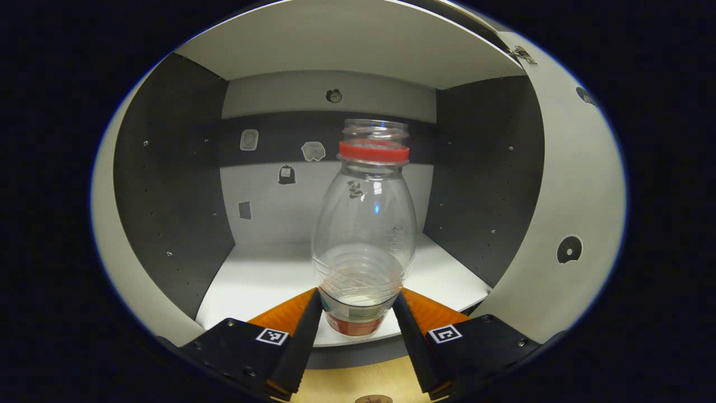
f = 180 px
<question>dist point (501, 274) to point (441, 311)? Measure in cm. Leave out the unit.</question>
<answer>22.1</answer>
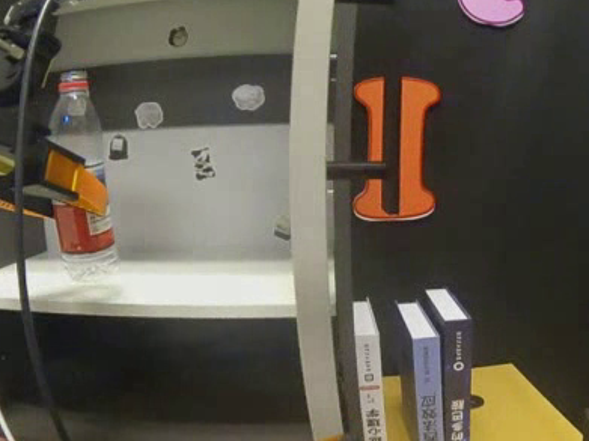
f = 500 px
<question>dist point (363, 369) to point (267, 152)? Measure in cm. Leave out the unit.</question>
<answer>40.0</answer>
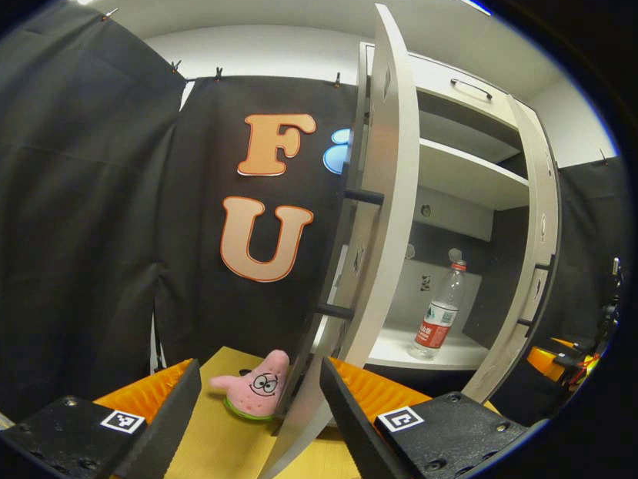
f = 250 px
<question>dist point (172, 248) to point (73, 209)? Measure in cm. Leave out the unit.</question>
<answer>38.8</answer>
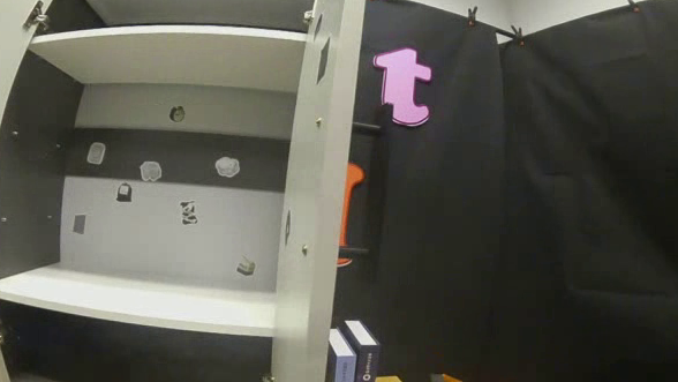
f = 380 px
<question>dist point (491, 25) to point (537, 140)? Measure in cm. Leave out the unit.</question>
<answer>56.1</answer>
